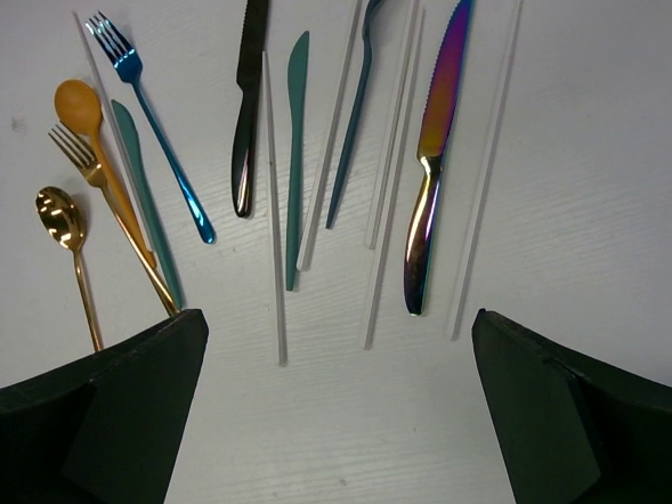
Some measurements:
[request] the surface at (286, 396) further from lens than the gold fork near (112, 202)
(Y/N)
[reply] N
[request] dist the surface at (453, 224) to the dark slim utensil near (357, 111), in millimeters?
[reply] 101 millimeters
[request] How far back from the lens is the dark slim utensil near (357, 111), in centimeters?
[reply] 30.9 centimeters
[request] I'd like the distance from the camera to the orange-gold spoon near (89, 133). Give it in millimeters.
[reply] 376 millimeters
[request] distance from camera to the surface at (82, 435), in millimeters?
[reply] 80 millimeters
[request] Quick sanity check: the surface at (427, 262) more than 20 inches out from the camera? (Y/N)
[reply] N
